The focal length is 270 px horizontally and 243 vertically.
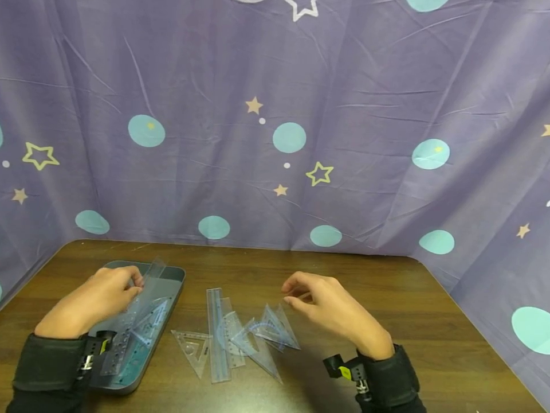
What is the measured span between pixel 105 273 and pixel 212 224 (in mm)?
362

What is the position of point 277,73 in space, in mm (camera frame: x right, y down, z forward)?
(5, -283, 519)

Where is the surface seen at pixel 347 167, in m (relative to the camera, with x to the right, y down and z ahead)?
(0.166, -0.098, 0.622)

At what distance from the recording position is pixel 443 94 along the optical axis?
549 mm

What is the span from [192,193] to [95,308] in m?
0.38

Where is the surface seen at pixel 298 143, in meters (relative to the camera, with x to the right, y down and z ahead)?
(0.051, -0.153, 0.589)

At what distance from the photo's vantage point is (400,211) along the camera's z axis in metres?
0.69

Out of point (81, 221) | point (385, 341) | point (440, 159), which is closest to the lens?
point (385, 341)

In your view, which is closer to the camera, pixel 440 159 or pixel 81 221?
pixel 440 159

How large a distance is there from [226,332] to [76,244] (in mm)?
495

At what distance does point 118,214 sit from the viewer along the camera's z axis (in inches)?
26.28

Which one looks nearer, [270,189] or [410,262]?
[270,189]

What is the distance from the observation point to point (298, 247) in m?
0.78

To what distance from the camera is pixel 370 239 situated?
74.8 cm

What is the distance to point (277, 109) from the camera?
21.87 inches

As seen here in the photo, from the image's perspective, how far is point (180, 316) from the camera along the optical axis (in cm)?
54.1

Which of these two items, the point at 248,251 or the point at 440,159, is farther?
the point at 248,251

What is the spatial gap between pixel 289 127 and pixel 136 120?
31.1cm

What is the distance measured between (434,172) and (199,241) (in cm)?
61.0

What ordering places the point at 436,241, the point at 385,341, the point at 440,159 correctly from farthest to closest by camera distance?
the point at 436,241, the point at 440,159, the point at 385,341

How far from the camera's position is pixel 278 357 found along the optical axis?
50.1 centimetres

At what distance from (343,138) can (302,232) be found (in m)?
0.30

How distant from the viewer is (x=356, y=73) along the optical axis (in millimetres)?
505
